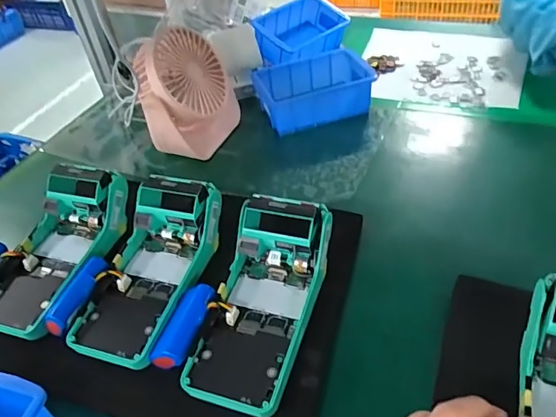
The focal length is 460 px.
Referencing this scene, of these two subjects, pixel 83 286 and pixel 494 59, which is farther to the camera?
pixel 494 59

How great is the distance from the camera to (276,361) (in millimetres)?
341

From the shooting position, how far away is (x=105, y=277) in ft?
1.314

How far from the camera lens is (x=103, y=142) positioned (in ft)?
1.967

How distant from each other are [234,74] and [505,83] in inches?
14.85

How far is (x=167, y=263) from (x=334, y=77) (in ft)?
1.205

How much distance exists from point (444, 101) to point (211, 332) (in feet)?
1.502

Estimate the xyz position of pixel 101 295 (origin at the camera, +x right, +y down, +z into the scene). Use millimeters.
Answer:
(-152, 74, 395)

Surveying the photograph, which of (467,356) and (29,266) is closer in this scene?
(467,356)

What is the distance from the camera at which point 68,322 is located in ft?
1.225

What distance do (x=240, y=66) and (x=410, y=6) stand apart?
150.3cm

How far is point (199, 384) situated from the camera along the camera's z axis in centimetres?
33.6

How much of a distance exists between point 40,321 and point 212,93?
31.3 cm

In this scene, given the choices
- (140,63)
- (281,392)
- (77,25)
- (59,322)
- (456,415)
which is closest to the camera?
(456,415)

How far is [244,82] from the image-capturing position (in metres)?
0.670

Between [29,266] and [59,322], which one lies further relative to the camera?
[29,266]

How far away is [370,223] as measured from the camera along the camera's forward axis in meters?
0.472

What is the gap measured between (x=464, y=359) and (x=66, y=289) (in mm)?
326

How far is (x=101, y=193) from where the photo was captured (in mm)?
438

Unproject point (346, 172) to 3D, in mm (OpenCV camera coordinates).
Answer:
(77, -41, 525)

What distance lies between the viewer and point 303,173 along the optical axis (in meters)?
0.531

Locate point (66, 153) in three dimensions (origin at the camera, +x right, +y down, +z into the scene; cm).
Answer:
(-28.2, -7.3, 61.2)

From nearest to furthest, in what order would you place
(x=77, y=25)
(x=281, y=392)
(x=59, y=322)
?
(x=281, y=392)
(x=59, y=322)
(x=77, y=25)
